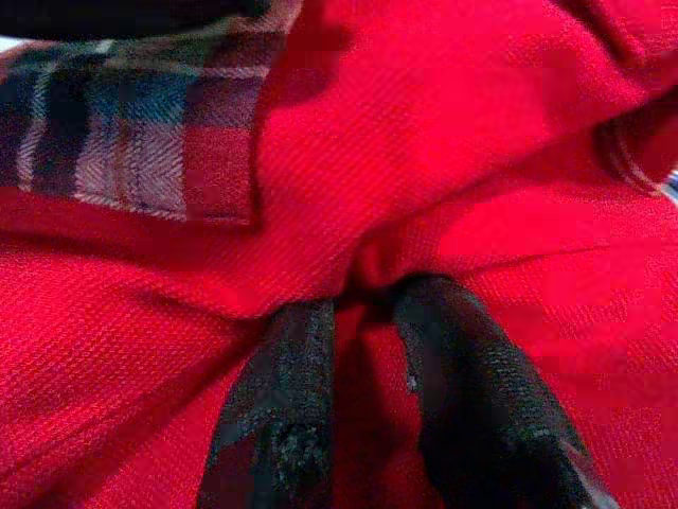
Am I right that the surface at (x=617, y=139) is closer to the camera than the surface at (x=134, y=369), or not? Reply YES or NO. NO
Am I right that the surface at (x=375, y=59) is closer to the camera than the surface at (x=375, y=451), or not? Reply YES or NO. YES
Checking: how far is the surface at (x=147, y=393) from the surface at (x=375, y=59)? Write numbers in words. Seventy-three millimetres
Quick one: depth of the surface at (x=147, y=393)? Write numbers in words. Eighty millimetres
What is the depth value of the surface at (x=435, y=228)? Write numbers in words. Ninety millimetres
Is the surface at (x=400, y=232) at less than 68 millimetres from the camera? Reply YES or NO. NO
